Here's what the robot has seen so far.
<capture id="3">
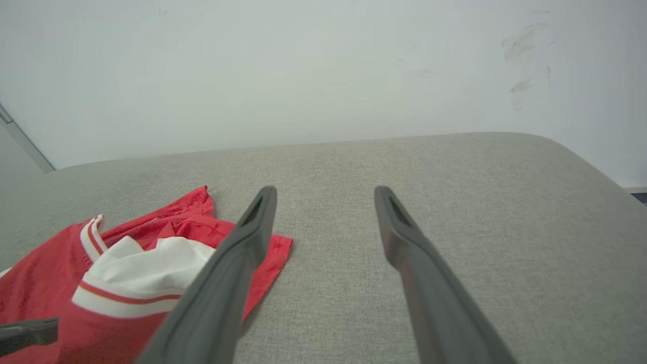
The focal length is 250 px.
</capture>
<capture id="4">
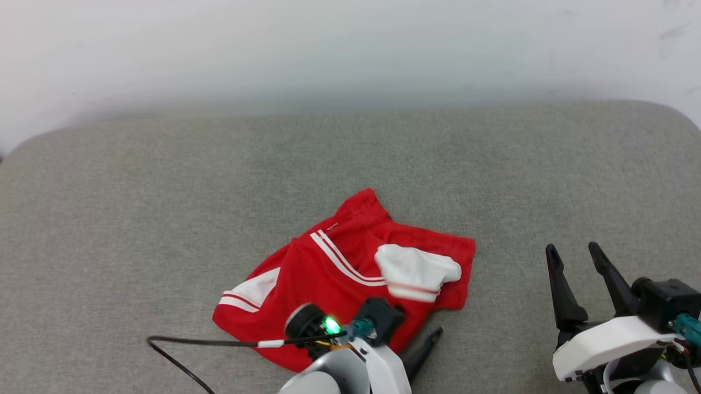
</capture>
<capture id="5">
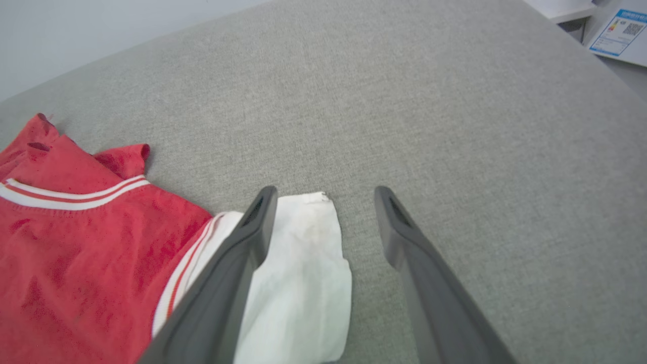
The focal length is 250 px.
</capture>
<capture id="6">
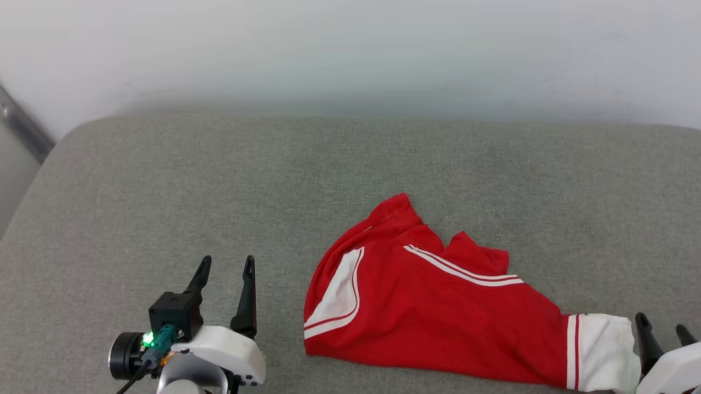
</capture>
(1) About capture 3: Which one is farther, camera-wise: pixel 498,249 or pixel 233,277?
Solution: pixel 498,249
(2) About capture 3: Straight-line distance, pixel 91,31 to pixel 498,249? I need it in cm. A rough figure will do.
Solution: 87
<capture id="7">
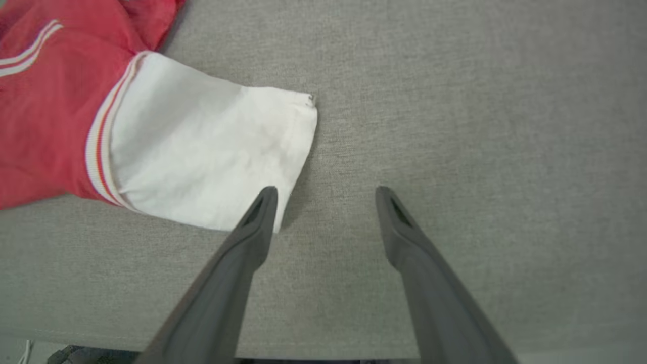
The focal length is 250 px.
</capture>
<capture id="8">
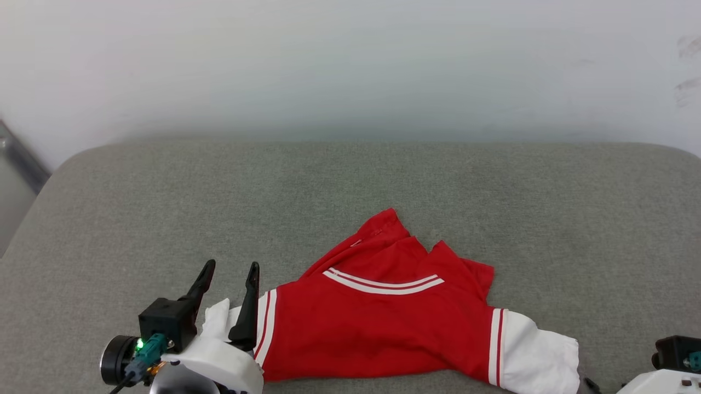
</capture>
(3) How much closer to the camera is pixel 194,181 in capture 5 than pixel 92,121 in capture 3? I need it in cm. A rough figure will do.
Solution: 49
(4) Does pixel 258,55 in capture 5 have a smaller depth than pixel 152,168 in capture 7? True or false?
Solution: false
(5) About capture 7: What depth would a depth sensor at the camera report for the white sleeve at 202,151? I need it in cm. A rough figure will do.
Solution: 14
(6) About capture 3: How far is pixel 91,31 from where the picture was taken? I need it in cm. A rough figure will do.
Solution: 53
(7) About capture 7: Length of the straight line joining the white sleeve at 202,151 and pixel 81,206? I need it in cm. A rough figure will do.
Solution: 11
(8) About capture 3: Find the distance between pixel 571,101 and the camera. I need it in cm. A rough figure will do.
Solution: 52
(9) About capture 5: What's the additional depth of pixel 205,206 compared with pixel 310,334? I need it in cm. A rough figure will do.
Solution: 5
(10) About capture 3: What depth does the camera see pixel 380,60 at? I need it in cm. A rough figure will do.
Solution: 52
